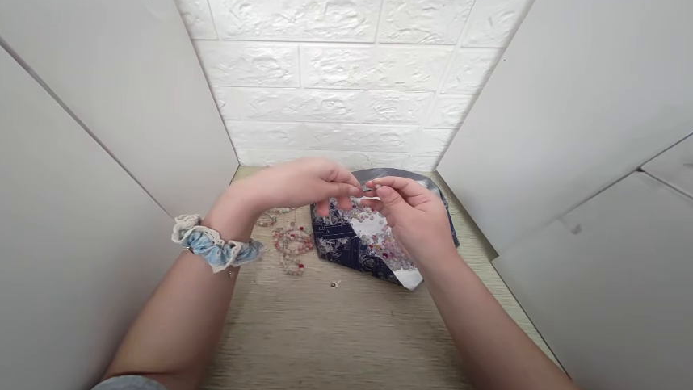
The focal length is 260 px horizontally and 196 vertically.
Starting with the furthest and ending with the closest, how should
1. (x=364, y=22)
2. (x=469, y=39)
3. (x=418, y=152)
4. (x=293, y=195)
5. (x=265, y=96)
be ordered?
(x=418, y=152) → (x=265, y=96) → (x=469, y=39) → (x=364, y=22) → (x=293, y=195)

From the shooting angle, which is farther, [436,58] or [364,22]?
[436,58]

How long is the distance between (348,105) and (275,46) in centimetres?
14.5

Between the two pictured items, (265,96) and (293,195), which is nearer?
(293,195)

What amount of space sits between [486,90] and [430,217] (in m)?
0.263

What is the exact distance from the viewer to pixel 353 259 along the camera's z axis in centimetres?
34.6

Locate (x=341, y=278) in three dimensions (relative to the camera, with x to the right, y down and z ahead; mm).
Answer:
(-8, 137, 344)

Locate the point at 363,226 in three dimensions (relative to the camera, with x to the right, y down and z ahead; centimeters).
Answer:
(2.4, 6.3, 41.4)

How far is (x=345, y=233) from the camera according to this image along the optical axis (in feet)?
1.136

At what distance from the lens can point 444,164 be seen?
48.0 cm

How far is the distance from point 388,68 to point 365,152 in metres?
0.194

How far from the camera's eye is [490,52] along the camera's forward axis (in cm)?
32.2

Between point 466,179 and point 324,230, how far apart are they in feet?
0.807

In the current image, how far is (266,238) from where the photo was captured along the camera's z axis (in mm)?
374

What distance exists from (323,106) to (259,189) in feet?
0.857

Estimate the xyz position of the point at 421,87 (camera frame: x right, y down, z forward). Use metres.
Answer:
(0.107, -0.205, 0.364)

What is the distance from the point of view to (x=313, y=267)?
35.0cm

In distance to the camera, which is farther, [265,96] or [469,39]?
[265,96]

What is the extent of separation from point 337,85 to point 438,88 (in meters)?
0.144

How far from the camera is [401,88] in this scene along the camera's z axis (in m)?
0.362

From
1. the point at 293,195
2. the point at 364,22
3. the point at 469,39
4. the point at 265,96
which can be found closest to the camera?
the point at 293,195

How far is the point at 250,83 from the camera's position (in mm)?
338

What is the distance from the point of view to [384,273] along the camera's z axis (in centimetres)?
33.2
